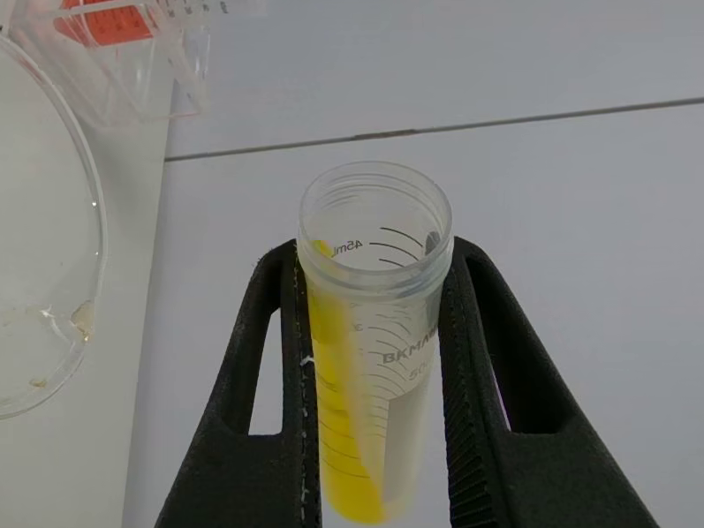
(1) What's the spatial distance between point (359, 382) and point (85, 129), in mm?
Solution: About 301 mm.
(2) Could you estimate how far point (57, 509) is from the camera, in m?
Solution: Around 0.278 m.
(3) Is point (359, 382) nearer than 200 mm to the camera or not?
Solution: yes
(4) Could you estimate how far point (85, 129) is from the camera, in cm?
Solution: It's 33.9 cm away.
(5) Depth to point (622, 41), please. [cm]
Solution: About 43.5 cm.
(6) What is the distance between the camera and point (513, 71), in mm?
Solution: Somewhere near 441 mm.
